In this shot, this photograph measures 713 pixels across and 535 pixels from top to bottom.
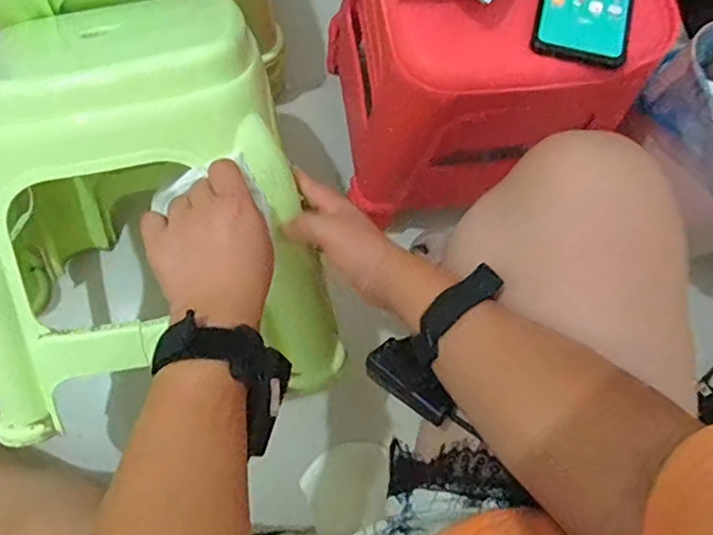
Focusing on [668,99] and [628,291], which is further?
[668,99]

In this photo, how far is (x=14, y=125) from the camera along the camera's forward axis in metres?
0.391

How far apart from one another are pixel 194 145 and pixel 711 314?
764 millimetres

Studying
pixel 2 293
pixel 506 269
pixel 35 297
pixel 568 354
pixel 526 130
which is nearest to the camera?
pixel 568 354

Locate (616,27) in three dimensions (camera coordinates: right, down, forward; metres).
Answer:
(0.222, -0.209, 0.521)

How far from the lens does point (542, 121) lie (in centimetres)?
62.1

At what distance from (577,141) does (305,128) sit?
0.508 m

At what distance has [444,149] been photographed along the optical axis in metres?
0.681

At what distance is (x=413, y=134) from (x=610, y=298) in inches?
13.62

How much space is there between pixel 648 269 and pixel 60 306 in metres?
0.696

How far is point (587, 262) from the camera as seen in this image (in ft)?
1.289

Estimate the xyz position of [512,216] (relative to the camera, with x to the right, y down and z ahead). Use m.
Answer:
(0.104, -0.036, 0.413)

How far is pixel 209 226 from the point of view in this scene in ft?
1.275

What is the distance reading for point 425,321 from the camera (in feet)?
1.380

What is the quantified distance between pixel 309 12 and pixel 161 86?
59.1 centimetres

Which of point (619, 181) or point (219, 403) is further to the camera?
point (619, 181)

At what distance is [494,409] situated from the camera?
0.390 metres

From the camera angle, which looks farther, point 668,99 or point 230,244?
point 668,99

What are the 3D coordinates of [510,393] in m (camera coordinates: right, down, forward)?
(0.092, 0.075, 0.385)

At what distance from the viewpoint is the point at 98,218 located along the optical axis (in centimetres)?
76.9

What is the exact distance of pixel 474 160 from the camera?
0.686 m

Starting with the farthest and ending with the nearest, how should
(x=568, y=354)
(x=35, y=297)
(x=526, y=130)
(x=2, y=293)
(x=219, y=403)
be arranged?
(x=35, y=297), (x=526, y=130), (x=2, y=293), (x=568, y=354), (x=219, y=403)

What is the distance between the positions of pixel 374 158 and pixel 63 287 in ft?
1.490
